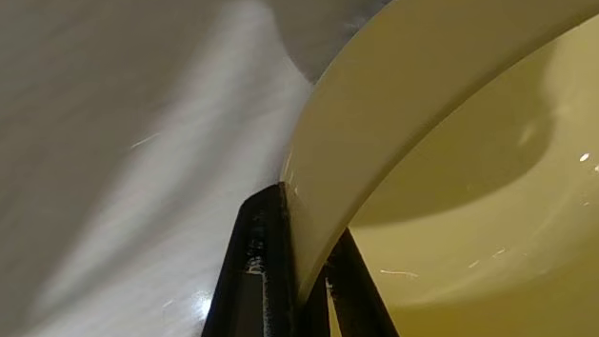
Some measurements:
The surface at (167, 258) lies at roughly twenty-four centimetres from the camera.
From the viewpoint of this photo, the surface at (228, 111) is twenty-three centimetres away.
The surface at (115, 316) has a depth from the camera of twenty-five centimetres.
The surface at (87, 267) is at a depth of twenty-three centimetres.
The surface at (134, 300) has a depth from the camera of twenty-five centimetres.
Seen from the camera, the surface at (238, 114) lies at a depth of twenty-three centimetres.
In this image, the depth of the surface at (215, 194) is roughly twenty-four centimetres.
